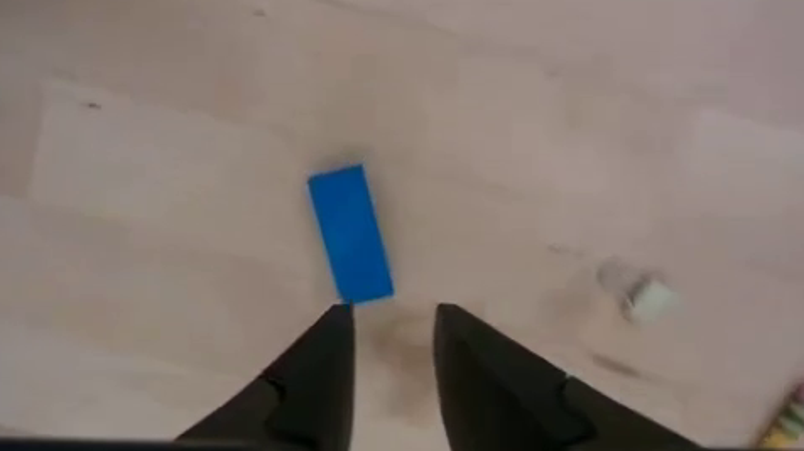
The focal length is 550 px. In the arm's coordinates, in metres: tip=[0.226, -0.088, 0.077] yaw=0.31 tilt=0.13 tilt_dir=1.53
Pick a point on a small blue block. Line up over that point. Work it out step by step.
Small blue block: pixel (340, 191)
Spot straight below the gripper: (348, 233)
Gap right in the picture ≈ -0.002 m
Gap up in the picture ≈ 0.013 m
Picture right, in the arm's axes = (cos(yaw), sin(yaw)) = (cos(0.31), sin(0.31)) = (0.952, 0.305)
Picture up, in the arm's axes = (-sin(yaw), cos(yaw)) = (-0.305, 0.952)
Move = gap right * picture right + gap up * picture up = -0.002 * (0.952, 0.305) + 0.013 * (-0.305, 0.952) = (-0.006, 0.012) m
New position = tip + move = (0.226, -0.088) + (-0.006, 0.012) = (0.220, -0.076) m
Length of the move = sqrt((-0.006)^2 + 0.012^2) = 0.013 m
Lined up before moving (within 0.02 m)? 0.013 < 0.02, so yes
